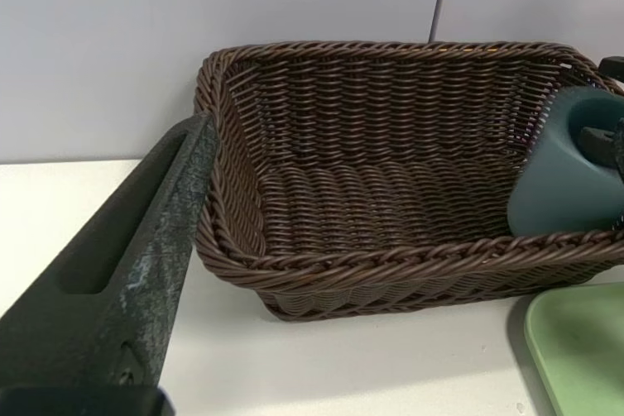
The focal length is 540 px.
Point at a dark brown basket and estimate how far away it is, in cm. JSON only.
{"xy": [377, 133], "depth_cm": 43.1}
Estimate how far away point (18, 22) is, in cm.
34.1
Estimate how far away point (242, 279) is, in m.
0.24
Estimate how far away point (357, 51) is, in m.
0.38
